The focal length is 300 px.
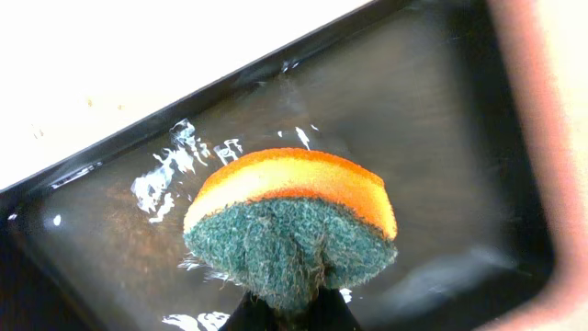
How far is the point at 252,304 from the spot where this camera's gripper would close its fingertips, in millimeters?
32

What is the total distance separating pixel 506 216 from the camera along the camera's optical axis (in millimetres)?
188

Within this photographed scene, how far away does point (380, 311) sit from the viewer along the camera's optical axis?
0.20 meters

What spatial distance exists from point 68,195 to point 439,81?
0.695ft

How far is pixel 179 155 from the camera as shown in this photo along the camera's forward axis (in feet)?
0.53

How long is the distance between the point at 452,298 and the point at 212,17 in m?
0.22

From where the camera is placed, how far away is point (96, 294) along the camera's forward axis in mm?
173

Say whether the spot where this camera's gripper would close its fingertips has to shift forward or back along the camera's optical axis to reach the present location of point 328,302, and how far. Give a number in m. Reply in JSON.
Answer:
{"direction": "back", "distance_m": 0.030}

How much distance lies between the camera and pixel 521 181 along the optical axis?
0.18m

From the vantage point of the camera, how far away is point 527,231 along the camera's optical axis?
0.18 meters

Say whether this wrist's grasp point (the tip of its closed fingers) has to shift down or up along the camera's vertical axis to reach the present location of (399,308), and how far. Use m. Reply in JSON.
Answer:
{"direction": "down", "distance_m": 0.059}

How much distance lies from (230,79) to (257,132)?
0.108 ft

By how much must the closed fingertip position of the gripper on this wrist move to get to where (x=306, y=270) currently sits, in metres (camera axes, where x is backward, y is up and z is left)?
(0.028, 0.010, -0.004)

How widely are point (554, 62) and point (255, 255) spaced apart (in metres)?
0.21

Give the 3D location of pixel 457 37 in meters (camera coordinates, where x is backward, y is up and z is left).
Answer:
(-0.160, 0.070, -0.088)

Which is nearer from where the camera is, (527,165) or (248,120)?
(248,120)

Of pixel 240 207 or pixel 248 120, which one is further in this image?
pixel 248 120

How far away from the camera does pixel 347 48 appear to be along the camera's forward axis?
0.16 metres

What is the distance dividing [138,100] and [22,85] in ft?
0.18

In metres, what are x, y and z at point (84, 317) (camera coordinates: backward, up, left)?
(-0.174, -0.089, 0.124)

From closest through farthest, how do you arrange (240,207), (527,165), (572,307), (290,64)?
(240,207)
(290,64)
(527,165)
(572,307)

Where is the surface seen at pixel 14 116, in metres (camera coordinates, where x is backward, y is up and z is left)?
(-0.150, 0.025, 0.142)

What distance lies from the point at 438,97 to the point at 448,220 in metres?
0.08

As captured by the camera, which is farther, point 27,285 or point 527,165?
point 527,165

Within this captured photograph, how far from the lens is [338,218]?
64 mm

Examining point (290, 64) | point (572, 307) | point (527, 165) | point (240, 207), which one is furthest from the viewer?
point (572, 307)

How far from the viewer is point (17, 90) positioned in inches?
5.81
